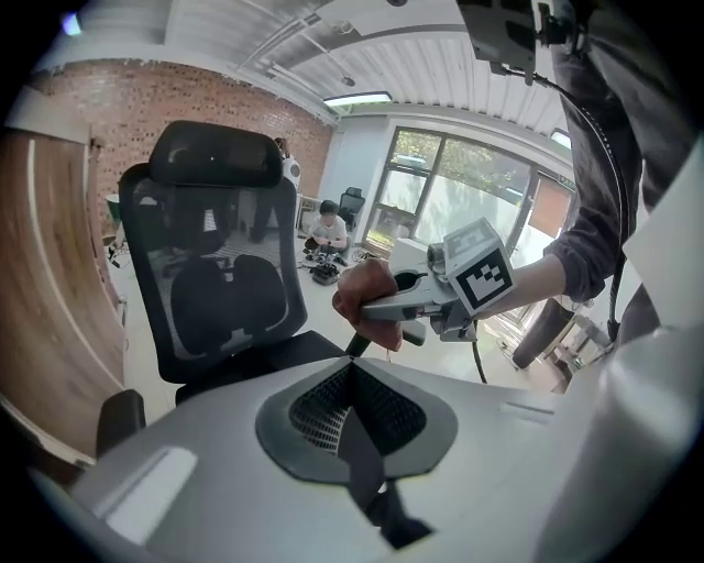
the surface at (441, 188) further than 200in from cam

No.

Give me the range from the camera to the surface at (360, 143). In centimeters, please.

~288.6cm.

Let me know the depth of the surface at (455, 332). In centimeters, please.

~20.9cm.

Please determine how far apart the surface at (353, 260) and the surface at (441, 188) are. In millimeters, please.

~2042mm.

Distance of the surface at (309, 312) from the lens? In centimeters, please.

~133.8cm.

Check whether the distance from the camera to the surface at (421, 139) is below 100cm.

No.

